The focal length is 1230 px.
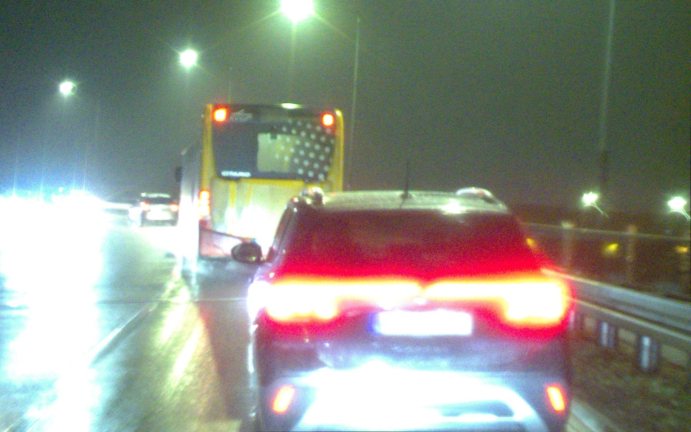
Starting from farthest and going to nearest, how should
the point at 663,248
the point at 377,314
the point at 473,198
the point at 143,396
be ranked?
1. the point at 663,248
2. the point at 143,396
3. the point at 473,198
4. the point at 377,314

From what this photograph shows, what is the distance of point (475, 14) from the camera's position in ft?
19.3

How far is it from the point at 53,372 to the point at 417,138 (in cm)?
540

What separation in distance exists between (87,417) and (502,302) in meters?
3.74

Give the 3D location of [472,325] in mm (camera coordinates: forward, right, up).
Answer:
(5768, 604, -532)

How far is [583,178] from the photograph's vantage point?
5821 mm

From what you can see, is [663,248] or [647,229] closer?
[663,248]

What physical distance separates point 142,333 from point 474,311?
7.94 m

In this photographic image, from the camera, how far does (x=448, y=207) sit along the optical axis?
5.96 meters

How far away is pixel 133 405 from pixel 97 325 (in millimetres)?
5350

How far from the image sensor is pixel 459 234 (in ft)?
19.1

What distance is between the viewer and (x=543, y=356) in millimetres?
5859

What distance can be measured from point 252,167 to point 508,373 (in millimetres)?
15392

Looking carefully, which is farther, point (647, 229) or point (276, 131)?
point (647, 229)

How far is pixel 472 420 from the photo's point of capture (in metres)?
5.68

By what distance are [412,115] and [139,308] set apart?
10.7 metres

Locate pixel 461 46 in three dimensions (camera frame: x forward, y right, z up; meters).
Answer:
(5.66, 0.54, 0.75)

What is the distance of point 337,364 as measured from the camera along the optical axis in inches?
226

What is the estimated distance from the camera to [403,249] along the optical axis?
5.82m

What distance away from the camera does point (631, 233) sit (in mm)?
22588

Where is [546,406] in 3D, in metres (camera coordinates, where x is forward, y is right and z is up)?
(5.71, 0.94, -0.90)

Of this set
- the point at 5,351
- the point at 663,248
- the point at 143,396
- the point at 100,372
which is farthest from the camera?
the point at 663,248

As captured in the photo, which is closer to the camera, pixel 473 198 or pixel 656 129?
pixel 473 198
